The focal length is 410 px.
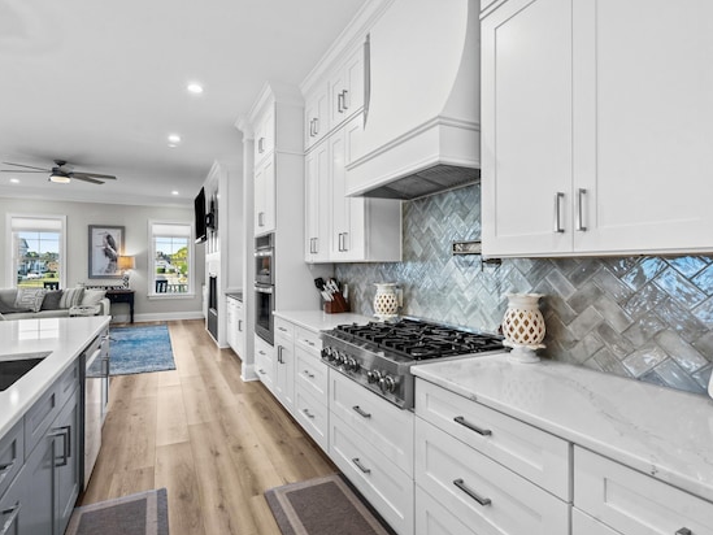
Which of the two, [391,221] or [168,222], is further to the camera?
[168,222]

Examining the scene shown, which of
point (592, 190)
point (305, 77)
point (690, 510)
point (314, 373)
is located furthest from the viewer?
point (305, 77)

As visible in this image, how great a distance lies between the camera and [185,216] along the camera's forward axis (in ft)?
30.5

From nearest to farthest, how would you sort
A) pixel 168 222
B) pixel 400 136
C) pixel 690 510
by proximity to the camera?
pixel 690 510 < pixel 400 136 < pixel 168 222

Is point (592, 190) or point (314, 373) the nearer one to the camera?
point (592, 190)

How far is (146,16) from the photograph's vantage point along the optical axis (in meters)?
2.48

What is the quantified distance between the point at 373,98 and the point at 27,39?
2.45 metres

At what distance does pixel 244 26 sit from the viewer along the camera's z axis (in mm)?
2630

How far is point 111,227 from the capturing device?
851 cm

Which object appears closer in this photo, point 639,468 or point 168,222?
point 639,468

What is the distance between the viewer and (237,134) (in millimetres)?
4801

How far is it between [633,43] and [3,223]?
10222mm

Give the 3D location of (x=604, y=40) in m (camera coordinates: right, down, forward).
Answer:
(0.72, -0.66, 1.21)

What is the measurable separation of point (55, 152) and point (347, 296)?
4867 millimetres

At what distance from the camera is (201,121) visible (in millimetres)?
4332

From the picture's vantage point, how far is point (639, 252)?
3.78 ft

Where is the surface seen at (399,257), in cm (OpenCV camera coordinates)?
(29, -7, 277)

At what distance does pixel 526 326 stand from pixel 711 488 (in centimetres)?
94

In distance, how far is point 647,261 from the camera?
4.65 feet

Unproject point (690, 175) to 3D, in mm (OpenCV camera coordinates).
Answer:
(815, -224, 1020)

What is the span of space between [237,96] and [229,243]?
259cm

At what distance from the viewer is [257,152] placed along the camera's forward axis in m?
4.07

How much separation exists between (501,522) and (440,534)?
359 mm
